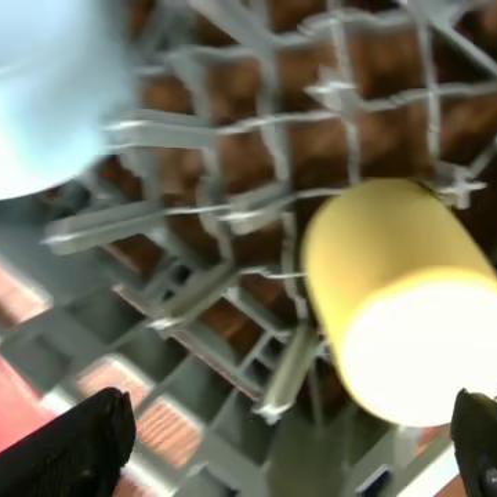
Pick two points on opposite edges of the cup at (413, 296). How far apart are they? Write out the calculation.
Actual size ≈ 5.6 cm
Edges: (329, 343), (485, 257)
Size in the image = √((485 - 329)² + (343 - 257)²) = 178 px
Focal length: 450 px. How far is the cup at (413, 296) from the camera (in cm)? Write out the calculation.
Distance = focal length · actual size / size in the image = 450 · 5.6 / 178 = 14.2 cm
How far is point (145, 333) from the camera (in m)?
0.25
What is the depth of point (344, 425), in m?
0.24
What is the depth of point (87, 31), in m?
0.17
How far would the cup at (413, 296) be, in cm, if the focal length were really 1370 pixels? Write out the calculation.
Distance = focal length · actual size / size in the image = 1370 · 5.6 / 178 = 43.1 cm
